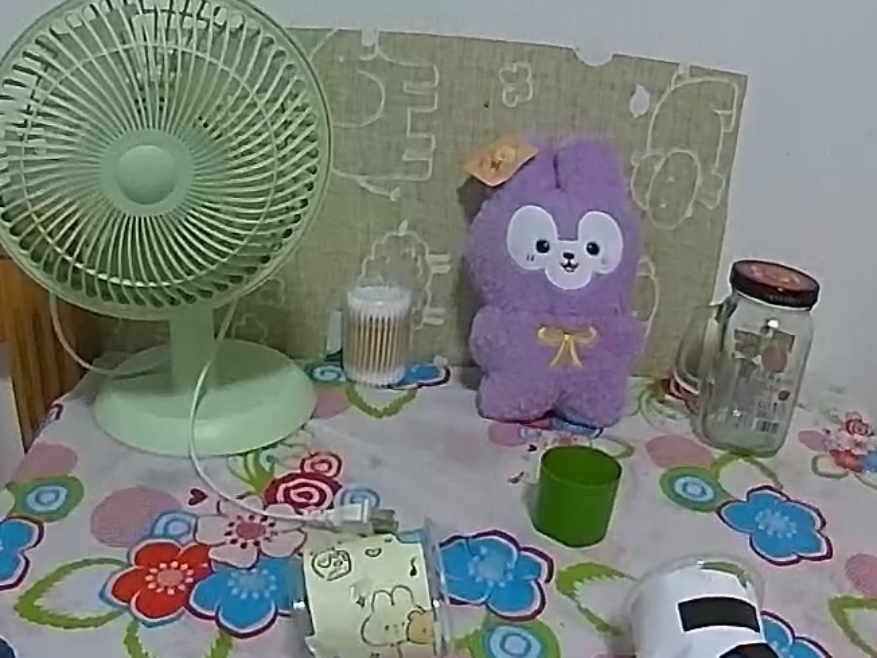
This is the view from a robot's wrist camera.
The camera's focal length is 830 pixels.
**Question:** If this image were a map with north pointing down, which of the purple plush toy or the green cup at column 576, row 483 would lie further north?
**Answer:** the green cup

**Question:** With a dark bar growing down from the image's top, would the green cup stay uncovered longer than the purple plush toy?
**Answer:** yes

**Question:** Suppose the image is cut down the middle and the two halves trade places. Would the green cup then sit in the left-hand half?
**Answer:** yes

